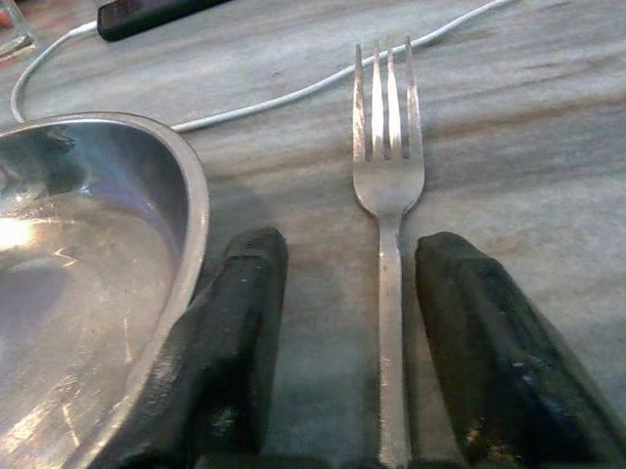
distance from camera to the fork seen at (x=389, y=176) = 129 mm.
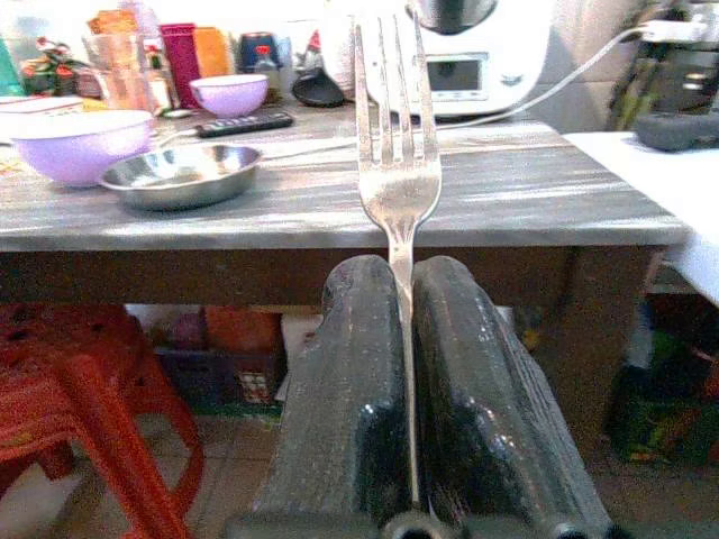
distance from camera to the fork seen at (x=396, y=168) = 123 mm.
